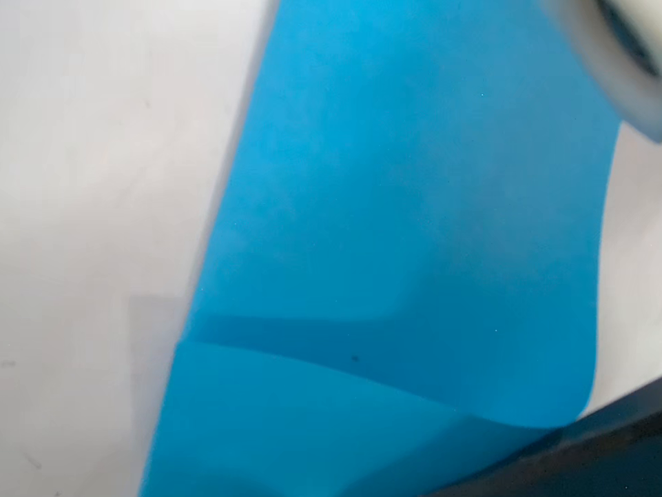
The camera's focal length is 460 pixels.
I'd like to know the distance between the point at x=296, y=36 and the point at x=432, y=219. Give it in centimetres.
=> 4.5 cm.
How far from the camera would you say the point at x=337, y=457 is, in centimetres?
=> 9.5 cm.
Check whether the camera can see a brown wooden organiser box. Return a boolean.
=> False
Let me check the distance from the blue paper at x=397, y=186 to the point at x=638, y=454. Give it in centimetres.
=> 6.1 cm.
